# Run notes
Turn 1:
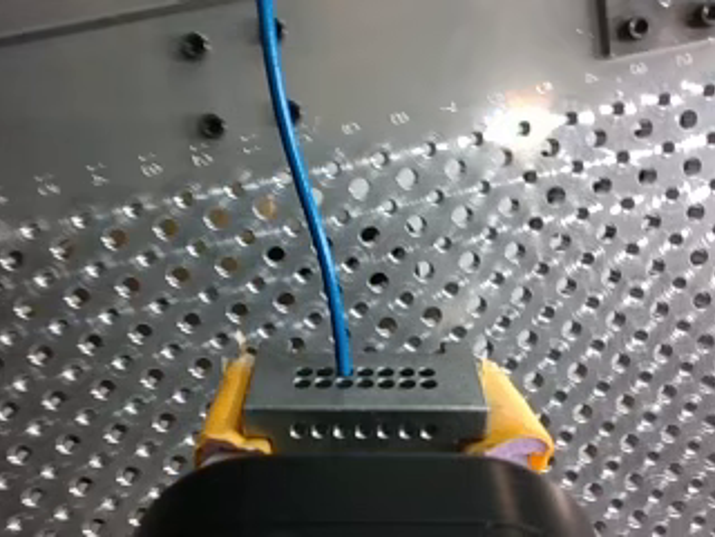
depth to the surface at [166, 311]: 28 centimeters
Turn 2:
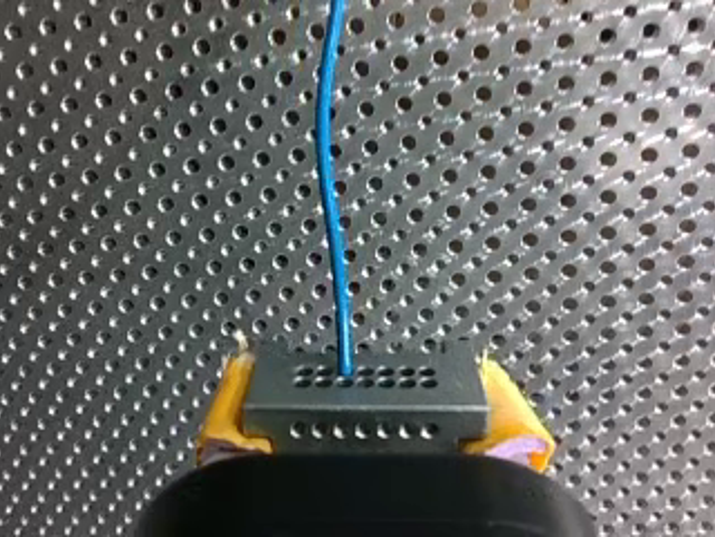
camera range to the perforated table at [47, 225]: 39 centimeters
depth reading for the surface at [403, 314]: 39 centimeters
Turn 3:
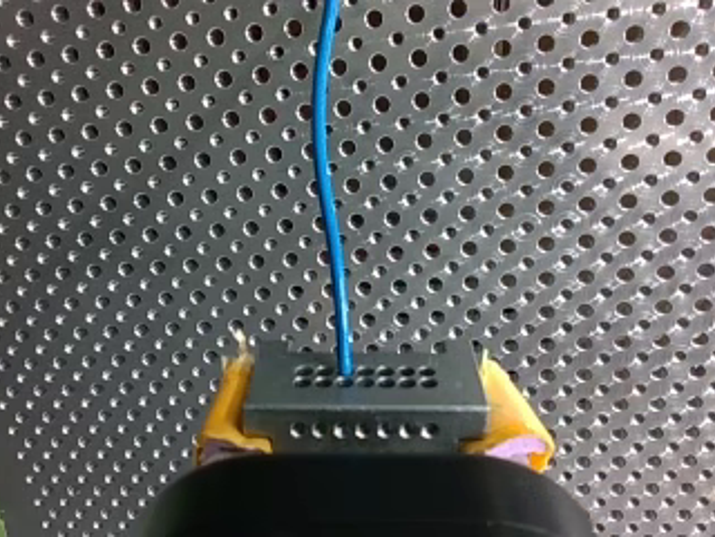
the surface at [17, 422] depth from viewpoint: 45 centimeters
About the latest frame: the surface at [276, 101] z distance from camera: 35 centimeters
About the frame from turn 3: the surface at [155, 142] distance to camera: 37 centimeters
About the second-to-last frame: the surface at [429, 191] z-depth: 36 centimeters
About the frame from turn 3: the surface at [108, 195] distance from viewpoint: 38 centimeters
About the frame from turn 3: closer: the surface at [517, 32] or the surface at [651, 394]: The surface at [517, 32]
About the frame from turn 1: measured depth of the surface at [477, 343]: 29 centimeters
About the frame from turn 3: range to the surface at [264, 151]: 36 centimeters
